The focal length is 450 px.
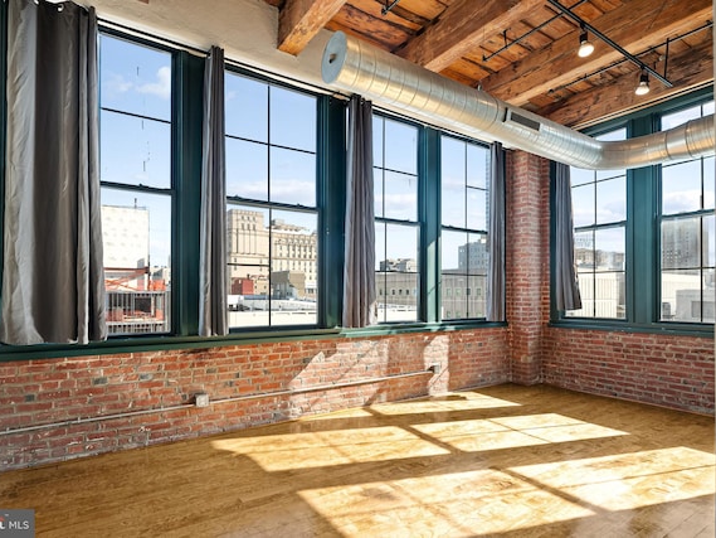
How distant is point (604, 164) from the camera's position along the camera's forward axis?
5061 mm

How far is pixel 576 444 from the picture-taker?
151 inches

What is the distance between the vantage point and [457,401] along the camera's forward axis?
5.18 meters

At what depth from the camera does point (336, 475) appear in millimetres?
3125

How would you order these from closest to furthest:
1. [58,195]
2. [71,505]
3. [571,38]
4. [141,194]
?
[71,505], [58,195], [141,194], [571,38]

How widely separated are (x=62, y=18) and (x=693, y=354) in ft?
21.8

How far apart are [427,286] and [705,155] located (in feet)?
10.3

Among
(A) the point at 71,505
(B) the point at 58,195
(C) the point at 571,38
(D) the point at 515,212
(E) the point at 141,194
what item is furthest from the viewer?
(D) the point at 515,212

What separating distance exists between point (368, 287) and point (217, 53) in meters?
2.58

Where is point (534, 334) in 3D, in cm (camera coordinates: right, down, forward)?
(242, 90, 620)

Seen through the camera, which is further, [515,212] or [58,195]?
[515,212]

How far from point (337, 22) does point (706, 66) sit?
12.5ft

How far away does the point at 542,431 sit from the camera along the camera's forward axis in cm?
413

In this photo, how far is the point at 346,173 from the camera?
184 inches

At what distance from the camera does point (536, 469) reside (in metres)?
3.29

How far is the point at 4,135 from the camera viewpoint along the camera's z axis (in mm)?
3071

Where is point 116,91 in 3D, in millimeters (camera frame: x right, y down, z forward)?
(-1973, -1447, 3608)

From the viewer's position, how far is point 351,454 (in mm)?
3509

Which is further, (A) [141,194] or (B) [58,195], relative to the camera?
(A) [141,194]

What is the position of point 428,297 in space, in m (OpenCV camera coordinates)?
(0.86, 0.36, 5.50)

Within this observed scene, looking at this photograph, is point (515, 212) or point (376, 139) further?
point (515, 212)

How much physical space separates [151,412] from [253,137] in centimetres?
260

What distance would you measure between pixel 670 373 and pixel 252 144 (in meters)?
5.18
